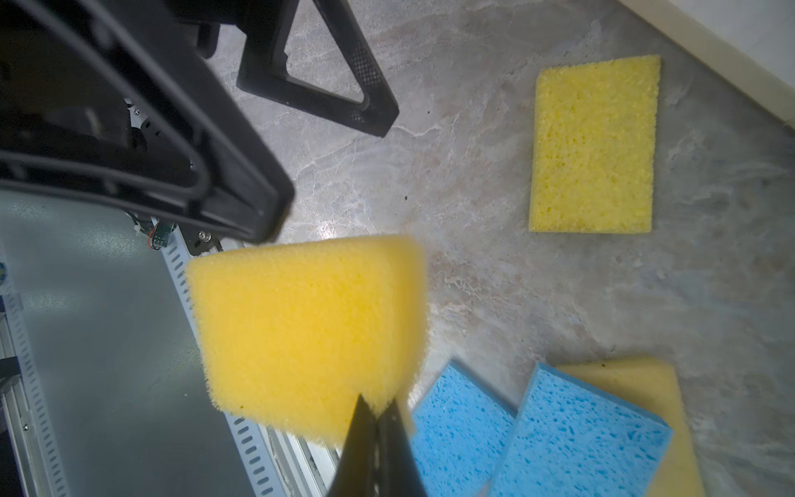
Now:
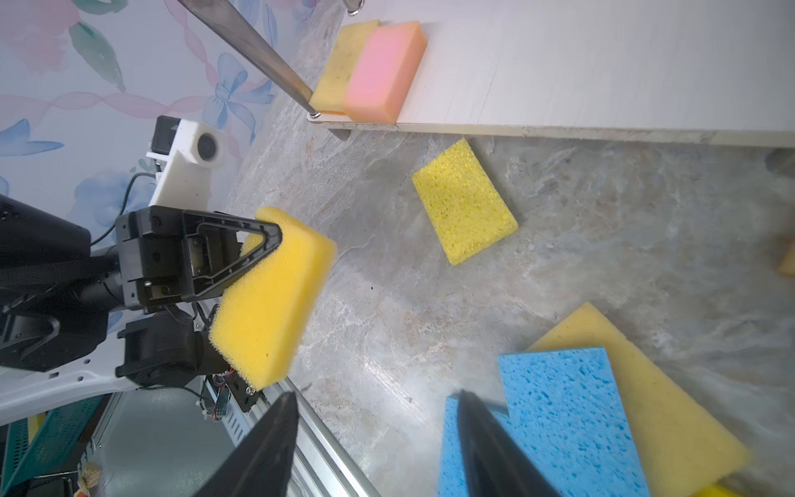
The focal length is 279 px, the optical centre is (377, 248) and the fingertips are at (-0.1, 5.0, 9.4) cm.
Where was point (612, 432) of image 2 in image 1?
[620, 493]
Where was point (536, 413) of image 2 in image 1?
[549, 439]
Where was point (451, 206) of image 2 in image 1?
[576, 154]
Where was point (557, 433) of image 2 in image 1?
[560, 464]
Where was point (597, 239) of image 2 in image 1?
[720, 299]
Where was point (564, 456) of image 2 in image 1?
[555, 483]
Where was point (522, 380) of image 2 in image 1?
[555, 406]
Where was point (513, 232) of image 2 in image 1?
[630, 235]
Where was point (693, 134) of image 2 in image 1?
out of view
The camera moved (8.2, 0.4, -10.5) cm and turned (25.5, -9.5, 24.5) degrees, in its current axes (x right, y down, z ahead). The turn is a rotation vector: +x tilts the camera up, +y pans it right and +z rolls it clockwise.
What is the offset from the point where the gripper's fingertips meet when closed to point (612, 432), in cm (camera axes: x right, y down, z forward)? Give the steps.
Match in image 1: (620, 493)
Lens distortion: small
With the camera's turn undone = (620, 493) rotated by (-25.5, 9.5, -24.5) degrees = (1229, 702)
Parallax in x = 1229 - 612 = 617 px
Pixels from centre = 1229 - 377 = 852 px
Depth = (focal length * move right - pixels from centre * move ahead) / parallax = (279 * 8.2 - 852 * (-10.5)) / 617 = (2287.8 - (-8946)) / 617 = 11233.8 / 617 = 18.2 cm
Right of the camera: about 15.5 cm
Down from the camera: about 11.2 cm
Offset = (right, down, depth) - fingertips = (15.5, 11.2, 18.2) - (-0.1, 5.0, 9.4) = (15.6, 6.2, 8.8) cm
Would closing now pinch that exact spot? no
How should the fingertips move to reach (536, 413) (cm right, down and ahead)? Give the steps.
Match in image 1: (549, 439)
Lens distortion: small
With the camera's turn undone = (549, 439) rotated by (-25.5, 9.5, -24.5) degrees = (915, 592)
Parallax in x = 915 - 536 = 379 px
Pixels from centre = 915 - 377 = 538 px
Depth = (focal length * move right - pixels from centre * move ahead) / parallax = (279 * 8.2 - 538 * (-10.5)) / 379 = (2287.8 - (-5649)) / 379 = 7936.8 / 379 = 20.9 cm
Right of the camera: about 12.0 cm
Down from the camera: about 11.6 cm
Offset = (right, down, depth) - fingertips = (12.0, 11.6, 20.9) - (-0.1, 5.0, 9.4) = (12.1, 6.6, 11.5) cm
Would closing now pinch that exact spot? no
